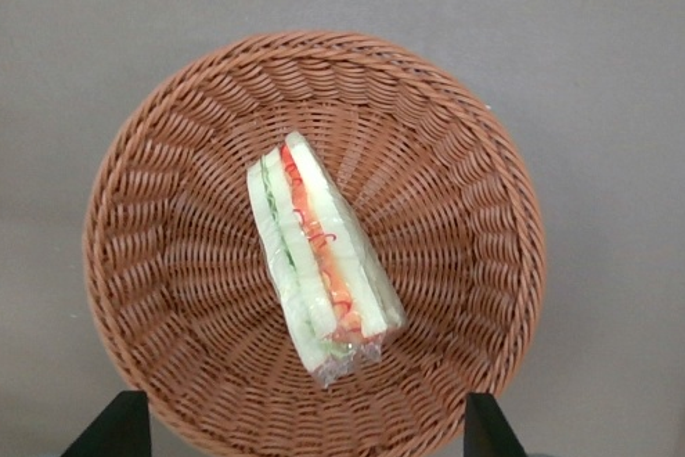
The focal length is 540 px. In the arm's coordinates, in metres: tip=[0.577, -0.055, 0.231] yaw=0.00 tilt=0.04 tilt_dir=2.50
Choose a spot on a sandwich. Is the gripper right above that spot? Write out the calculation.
Sandwich: pixel (321, 261)
Where the gripper would land: (333, 301)
Error right in the image ≈ -0.007 m
Error up in the image ≈ 0.017 m
Image right, in the arm's axes = (cos(yaw), sin(yaw)) = (cos(0.00), sin(0.00)) = (1.000, 0.000)
Image up, in the arm's axes = (-sin(yaw), cos(yaw)) = (0.000, 1.000)
Move = error right · image right + error up · image up = -0.007 · (1.000, 0.000) + 0.017 · (0.000, 1.000) = (-0.007, 0.017) m
New position = tip + move = (0.577, -0.055) + (-0.007, 0.017) = (0.570, -0.038) m
Length of the move = √((-0.007)² + 0.017²) = 0.018 m
Lined up (within 0.02 m)? 0.018 < 0.02, so yes
